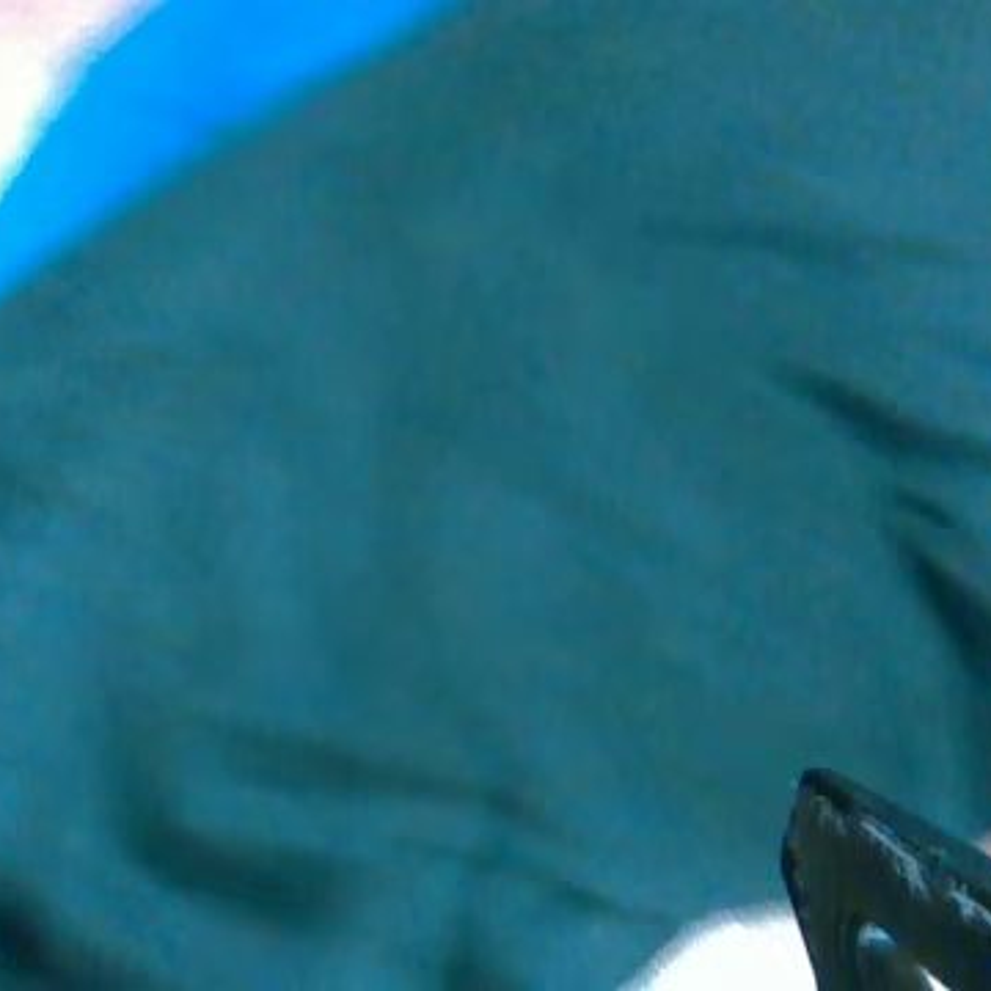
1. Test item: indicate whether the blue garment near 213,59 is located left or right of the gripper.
left
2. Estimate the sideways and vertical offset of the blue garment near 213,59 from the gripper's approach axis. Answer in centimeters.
left 4, up 7
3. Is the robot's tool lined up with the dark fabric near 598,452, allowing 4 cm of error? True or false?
false
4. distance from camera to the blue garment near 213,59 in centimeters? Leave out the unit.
25
